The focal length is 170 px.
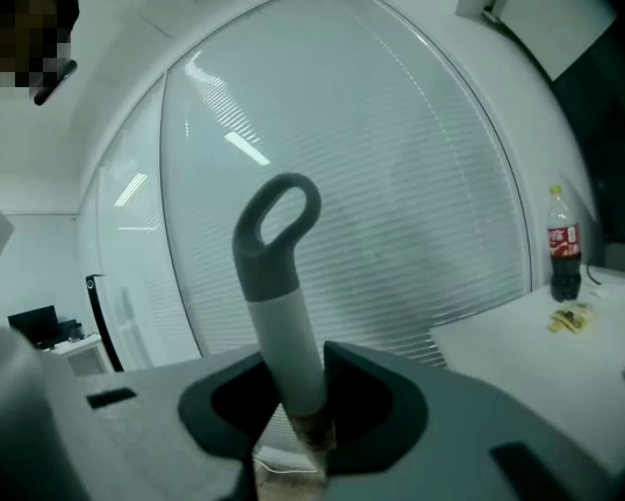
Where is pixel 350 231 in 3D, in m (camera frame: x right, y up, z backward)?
(0.091, 0.045, -0.417)

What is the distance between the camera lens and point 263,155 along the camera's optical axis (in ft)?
1.520

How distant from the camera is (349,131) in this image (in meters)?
0.400

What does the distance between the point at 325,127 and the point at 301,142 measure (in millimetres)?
76

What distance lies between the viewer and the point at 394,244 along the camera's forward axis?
0.391 m

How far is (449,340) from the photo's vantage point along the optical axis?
0.290 metres

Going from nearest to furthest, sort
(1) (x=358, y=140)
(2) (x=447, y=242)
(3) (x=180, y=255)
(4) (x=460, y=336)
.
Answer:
(4) (x=460, y=336) < (2) (x=447, y=242) < (1) (x=358, y=140) < (3) (x=180, y=255)

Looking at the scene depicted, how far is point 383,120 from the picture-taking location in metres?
0.374

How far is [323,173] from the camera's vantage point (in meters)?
0.424

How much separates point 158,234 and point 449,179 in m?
1.028

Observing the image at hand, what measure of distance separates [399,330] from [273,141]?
0.617 metres

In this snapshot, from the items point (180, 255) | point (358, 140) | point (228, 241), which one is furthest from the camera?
point (180, 255)

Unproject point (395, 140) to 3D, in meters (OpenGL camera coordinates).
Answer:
(0.204, 0.273, -0.372)

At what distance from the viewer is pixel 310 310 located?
1.501ft

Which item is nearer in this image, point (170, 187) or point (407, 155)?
point (407, 155)

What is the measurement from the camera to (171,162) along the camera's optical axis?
57.2 centimetres

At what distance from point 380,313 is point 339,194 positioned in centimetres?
31.1

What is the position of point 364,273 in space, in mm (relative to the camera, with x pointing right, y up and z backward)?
(126, -56, -415)

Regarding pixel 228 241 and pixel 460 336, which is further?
pixel 228 241

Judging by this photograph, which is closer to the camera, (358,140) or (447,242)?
(447,242)

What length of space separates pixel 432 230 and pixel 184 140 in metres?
0.913

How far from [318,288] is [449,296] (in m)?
0.331

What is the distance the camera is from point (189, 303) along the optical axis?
582mm
